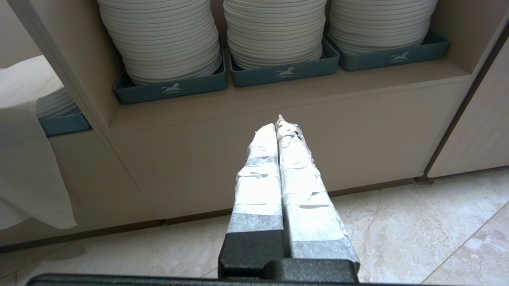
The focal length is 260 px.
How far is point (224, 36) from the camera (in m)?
0.696
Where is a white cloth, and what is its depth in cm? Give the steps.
Location: (34, 197)
Edges: (37, 57), (38, 219)
Apparent span = √((38 - 37)² + (219 - 57)²) = 162 px
True span ≈ 39.8 cm
Distance = focal length × true span / apparent span = 260 × 39.8 / 162 = 63.9 cm
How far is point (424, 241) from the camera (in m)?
0.696
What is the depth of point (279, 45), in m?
0.554
